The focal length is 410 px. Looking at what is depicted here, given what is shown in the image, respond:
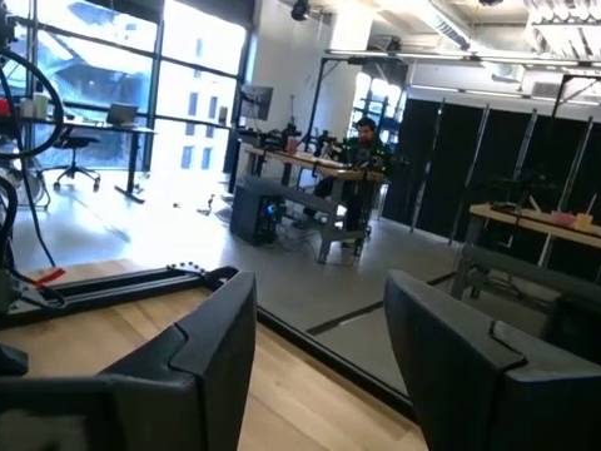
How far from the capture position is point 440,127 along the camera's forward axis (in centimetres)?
499.0

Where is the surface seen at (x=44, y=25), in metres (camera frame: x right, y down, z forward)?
(-2.602, -2.029, 4.013)

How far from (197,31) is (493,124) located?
3.703 m

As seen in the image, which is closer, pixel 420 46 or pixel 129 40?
pixel 129 40

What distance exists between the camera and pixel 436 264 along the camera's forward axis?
4.232 m

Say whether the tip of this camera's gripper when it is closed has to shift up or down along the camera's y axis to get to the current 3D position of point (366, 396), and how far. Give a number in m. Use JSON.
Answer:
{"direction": "down", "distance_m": 0.215}

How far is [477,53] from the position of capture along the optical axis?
501.9cm

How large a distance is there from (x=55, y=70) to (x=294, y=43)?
2.895 metres

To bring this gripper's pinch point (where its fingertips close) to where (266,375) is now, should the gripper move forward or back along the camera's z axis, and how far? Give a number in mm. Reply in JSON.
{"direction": "forward", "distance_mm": 449}

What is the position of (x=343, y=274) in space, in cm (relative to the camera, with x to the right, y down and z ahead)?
(36.0, 41.4, 343.3)

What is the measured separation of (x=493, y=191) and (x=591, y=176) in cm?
153.7

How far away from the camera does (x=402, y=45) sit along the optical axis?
5.714 meters

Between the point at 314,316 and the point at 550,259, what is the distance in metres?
1.833

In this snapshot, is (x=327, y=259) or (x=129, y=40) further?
(x=129, y=40)

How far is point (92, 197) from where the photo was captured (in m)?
4.188

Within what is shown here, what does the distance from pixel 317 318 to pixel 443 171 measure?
3.131 meters

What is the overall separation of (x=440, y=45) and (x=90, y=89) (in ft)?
14.529

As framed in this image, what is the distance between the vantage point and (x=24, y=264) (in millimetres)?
2482

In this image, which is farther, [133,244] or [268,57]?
[268,57]

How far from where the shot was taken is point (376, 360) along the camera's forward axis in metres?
2.231

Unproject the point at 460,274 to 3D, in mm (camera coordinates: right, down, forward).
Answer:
(1189, 369, 3061)

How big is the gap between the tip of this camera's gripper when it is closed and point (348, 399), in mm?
486

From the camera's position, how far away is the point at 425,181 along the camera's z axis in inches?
200.71

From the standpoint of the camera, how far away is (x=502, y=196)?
3173 mm

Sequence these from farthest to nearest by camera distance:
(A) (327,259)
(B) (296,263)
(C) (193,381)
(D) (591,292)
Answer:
(A) (327,259)
(B) (296,263)
(D) (591,292)
(C) (193,381)

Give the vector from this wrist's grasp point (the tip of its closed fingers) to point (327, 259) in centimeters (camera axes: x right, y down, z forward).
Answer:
(23.8, 29.8, 365.2)

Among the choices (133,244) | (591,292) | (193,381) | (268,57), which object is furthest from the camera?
(268,57)
